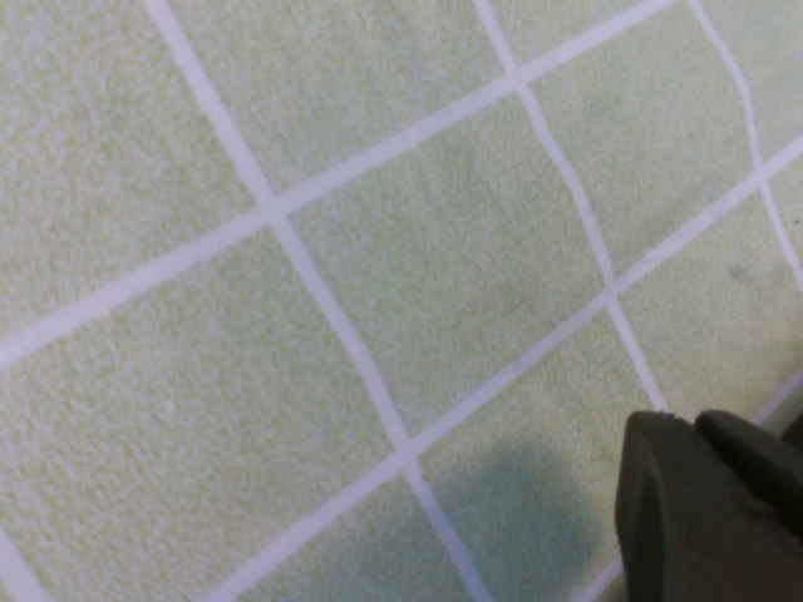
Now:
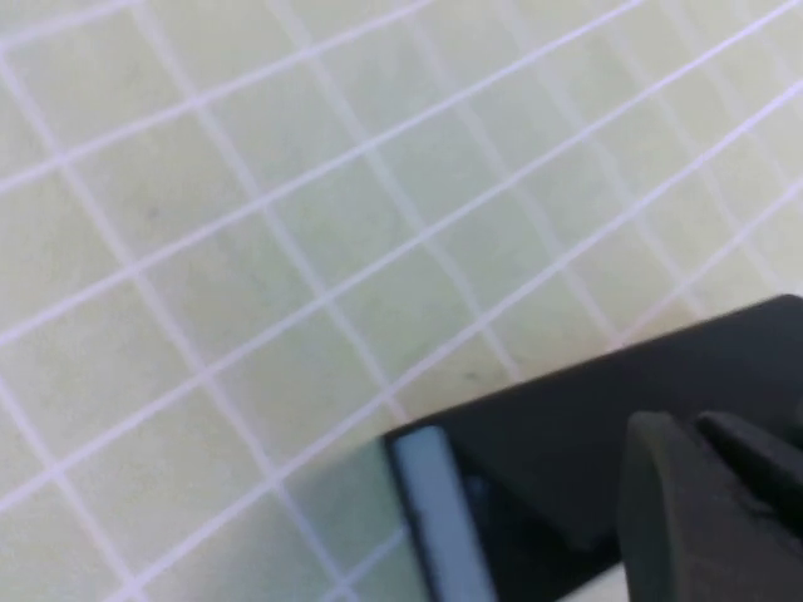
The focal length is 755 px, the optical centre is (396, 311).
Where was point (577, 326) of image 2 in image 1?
out of view
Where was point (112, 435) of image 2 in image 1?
[48, 346]
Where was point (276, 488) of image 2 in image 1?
[391, 479]
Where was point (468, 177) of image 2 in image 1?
out of view
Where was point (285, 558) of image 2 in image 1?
out of view
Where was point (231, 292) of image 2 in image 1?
[336, 48]
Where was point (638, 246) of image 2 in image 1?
out of view
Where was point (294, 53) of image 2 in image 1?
out of view
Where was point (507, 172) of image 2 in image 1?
out of view
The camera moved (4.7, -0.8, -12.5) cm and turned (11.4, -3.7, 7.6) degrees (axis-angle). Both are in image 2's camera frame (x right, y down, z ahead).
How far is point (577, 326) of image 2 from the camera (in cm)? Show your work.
Same point in image 1: out of view, so can't triangulate
Estimated depth ≈ 28.8 cm
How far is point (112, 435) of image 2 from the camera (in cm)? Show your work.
Same point in image 1: (48, 346)
Lens distortion: small
With the camera's turn undone = (48, 346) rotated by (-11.4, 3.7, -7.6) degrees = (112, 540)
Shift in y = 540 - 435 = 105 px
Pixels from centre = 540 - 311 = 229 px
Depth = (focal length * move down - pixels from centre * move ahead) / shift = (755 * (-0.8) - 229 * (-12.5)) / 105 = (-604 - (-2862.5)) / 105 = 2258.5 / 105 = 21.5 cm
